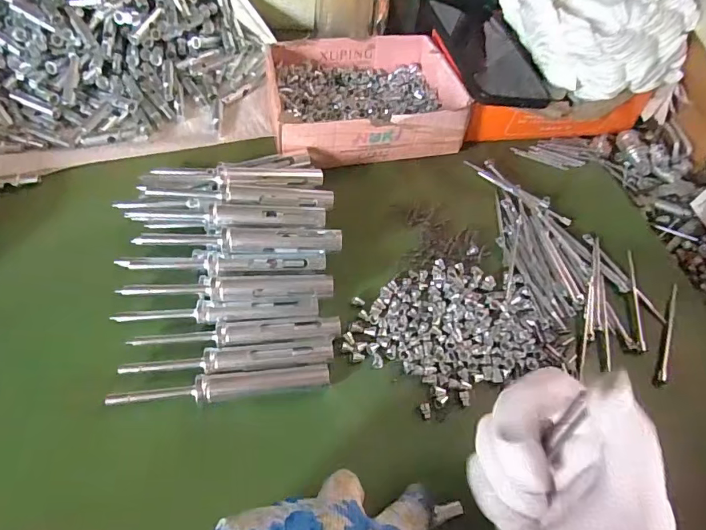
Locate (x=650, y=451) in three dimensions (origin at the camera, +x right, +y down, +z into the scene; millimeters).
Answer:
(124, 78, 200)

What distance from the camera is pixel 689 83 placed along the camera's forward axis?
1.445 ft

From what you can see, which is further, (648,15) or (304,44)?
(304,44)

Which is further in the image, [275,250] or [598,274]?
[598,274]

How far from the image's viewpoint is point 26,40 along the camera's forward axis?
0.437 meters

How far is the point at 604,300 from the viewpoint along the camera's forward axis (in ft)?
1.212

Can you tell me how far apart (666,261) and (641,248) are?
0.068 feet

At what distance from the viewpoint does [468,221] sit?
41.0cm

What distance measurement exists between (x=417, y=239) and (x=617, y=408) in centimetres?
21.6

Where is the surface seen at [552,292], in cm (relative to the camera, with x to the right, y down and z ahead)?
(15.5, 2.2, 36.8)

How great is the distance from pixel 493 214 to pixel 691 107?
213 mm

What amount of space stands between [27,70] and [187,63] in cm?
15.5

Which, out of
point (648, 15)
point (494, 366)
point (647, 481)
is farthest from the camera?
point (648, 15)

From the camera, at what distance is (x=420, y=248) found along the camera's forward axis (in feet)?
1.273

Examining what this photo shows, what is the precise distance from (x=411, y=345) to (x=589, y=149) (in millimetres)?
288

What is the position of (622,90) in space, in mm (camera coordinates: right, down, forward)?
(238, -154, 422)

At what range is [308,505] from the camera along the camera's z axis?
22.4 centimetres

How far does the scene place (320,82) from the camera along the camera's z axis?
47.2 cm

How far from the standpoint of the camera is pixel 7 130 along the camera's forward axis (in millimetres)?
420

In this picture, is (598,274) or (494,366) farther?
(598,274)

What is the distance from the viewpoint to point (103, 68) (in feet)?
1.478

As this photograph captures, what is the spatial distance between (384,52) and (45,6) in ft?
1.146

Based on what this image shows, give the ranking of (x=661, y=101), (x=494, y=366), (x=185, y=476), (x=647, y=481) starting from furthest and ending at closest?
(x=661, y=101)
(x=494, y=366)
(x=185, y=476)
(x=647, y=481)
